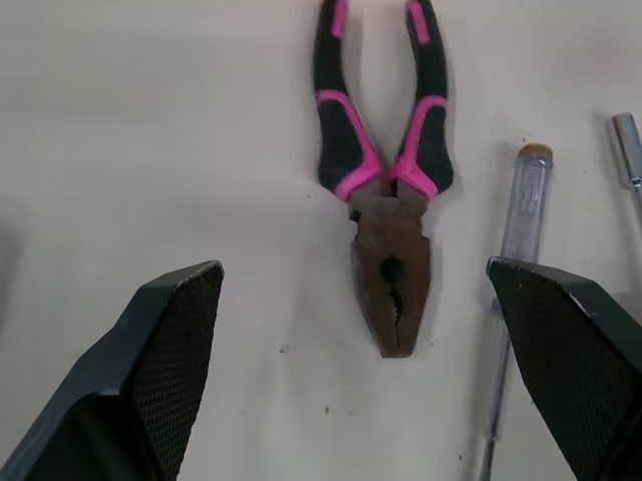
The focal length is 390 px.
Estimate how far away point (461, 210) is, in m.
0.144
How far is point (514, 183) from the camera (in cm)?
14.6
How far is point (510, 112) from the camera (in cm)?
15.9
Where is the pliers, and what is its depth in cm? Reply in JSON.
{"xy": [388, 204], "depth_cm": 13.1}
